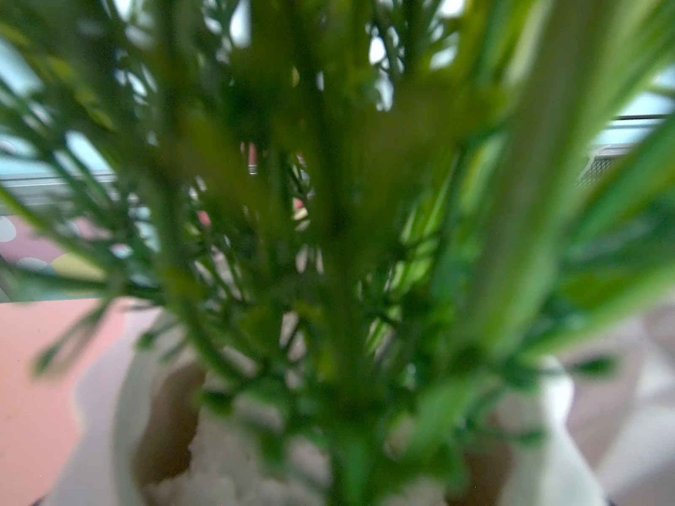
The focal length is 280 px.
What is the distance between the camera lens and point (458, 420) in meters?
0.067

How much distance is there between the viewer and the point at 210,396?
0.237ft

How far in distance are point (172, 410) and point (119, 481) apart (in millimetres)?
18

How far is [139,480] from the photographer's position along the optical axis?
0.066 m

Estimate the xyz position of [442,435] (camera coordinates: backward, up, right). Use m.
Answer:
(-0.067, -0.039, 0.024)

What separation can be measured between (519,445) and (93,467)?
90 mm

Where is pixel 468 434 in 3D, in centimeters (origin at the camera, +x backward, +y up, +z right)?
(-6.9, -3.9, 3.0)

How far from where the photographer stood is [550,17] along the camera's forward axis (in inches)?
1.59

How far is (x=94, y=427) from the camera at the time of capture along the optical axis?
0.062 metres

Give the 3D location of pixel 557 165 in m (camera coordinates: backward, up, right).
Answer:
(-0.045, 0.013, 0.034)

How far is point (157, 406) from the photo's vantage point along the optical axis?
0.241 feet

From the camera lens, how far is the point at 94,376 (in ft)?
0.234

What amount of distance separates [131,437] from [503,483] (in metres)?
0.084

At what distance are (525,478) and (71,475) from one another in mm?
92

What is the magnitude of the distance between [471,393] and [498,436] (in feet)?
0.049

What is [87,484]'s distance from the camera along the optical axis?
56mm

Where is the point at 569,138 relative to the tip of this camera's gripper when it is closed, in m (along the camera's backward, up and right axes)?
(0.052, 0.064, 0.040)

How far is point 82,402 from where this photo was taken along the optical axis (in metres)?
0.068
